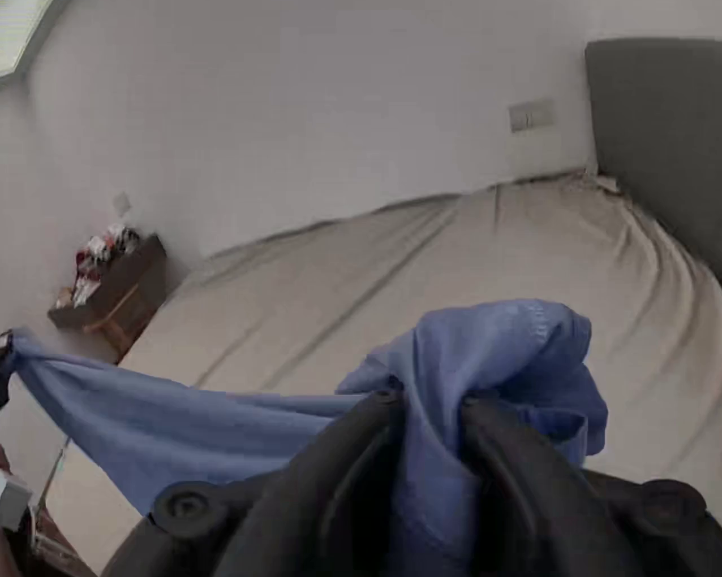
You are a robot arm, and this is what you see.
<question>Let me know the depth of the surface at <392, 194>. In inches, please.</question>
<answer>Looks like 50.2 inches.</answer>
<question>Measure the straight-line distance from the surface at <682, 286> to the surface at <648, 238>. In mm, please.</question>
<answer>Roughly 202 millimeters in a straight line.</answer>
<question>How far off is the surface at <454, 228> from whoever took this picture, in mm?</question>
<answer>About 998 millimeters.</answer>
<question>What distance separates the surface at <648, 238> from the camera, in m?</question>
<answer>Somewhere near 0.594 meters.</answer>
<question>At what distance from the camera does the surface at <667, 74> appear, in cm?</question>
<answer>I'd estimate 36.7 centimeters.</answer>
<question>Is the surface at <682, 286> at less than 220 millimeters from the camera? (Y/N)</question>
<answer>N.</answer>
